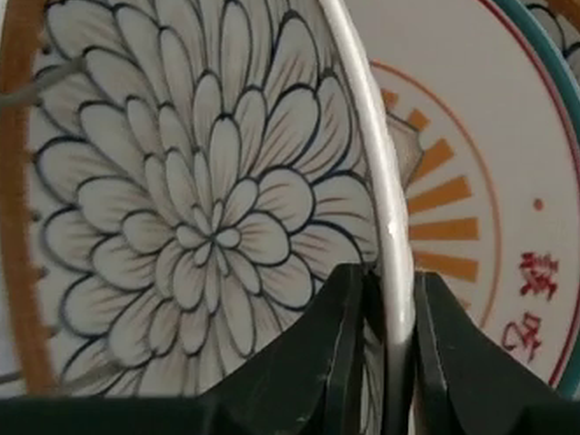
how far away is the point at (412,111) from the camera in this shot
21.6 centimetres.

Give the depth of the petal-pattern plate at pixel (197,160) relative to the camera.
20.5 centimetres.

What's the distance from my viewpoint to the point at (300,278)?
17.7 centimetres.

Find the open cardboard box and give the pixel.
Not found.

